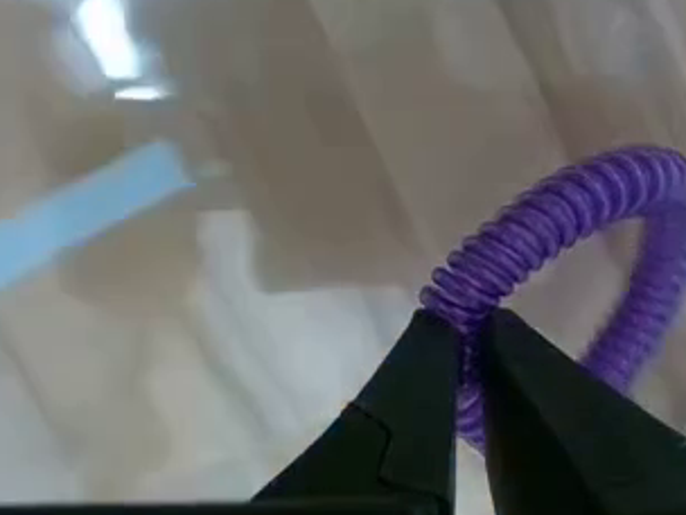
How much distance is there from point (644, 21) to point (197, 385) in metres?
0.115

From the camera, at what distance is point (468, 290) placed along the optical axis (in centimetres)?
10.2

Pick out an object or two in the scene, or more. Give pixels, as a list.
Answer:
- purple coil (596,251)

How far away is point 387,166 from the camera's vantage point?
0.456ft

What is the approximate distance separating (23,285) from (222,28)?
69mm

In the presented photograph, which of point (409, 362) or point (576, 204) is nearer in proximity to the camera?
point (409, 362)

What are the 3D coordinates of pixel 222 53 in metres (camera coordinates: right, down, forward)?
(-0.022, -0.038, 0.136)

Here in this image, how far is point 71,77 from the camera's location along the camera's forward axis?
0.142 meters

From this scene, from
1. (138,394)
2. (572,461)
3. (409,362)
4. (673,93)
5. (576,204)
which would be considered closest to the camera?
(572,461)

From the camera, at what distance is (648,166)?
11.6cm

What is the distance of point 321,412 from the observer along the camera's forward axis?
0.524ft

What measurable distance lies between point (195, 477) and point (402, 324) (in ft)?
0.200

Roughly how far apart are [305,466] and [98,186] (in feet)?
0.332

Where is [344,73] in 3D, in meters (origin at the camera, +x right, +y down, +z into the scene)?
(0.000, -0.034, 0.134)

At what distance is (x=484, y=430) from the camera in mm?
99

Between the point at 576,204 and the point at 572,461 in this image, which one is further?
the point at 576,204

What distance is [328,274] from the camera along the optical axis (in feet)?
0.486

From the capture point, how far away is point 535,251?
0.339 feet
